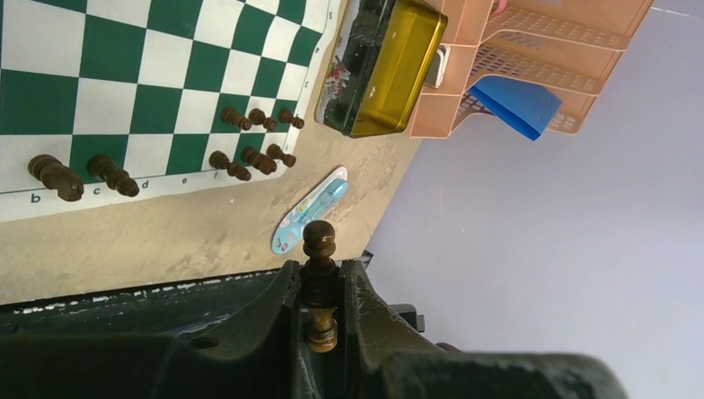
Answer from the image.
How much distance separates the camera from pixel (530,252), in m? I'd say 0.814 m.
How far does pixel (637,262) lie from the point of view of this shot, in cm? Pixel (637,262) sits about 73.9 cm away.
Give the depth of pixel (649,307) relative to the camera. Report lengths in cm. Looks like 72.5 cm.
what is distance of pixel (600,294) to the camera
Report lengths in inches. Its depth is about 29.8 in.
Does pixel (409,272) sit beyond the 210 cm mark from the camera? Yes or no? No.
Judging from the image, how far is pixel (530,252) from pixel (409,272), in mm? Roughly 268 mm in a straight line.
